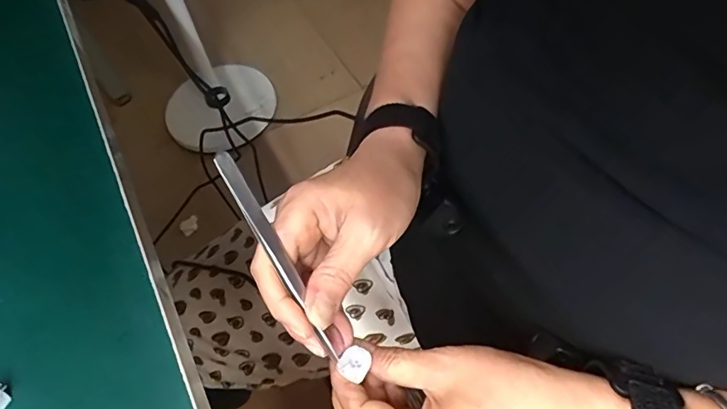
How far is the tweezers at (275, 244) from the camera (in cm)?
25.4
